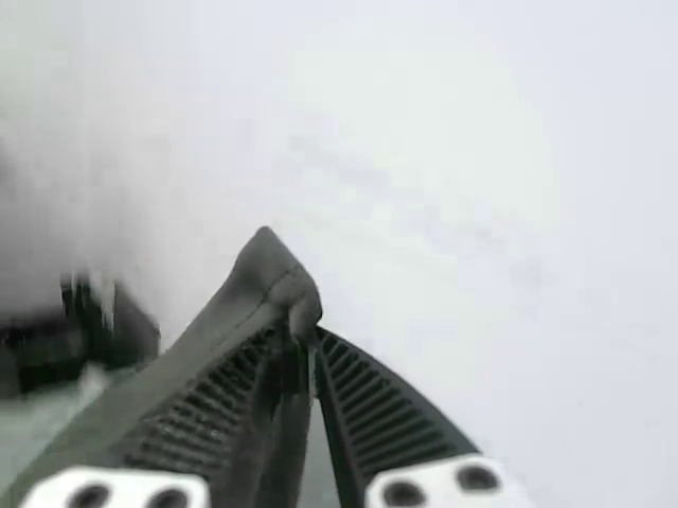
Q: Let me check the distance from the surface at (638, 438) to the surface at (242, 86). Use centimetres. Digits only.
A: 54.6
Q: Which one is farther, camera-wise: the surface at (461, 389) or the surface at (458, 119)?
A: surface at (461, 389)
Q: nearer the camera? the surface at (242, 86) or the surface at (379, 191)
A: surface at (379, 191)
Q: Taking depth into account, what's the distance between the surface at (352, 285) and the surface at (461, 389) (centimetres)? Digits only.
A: 16.2
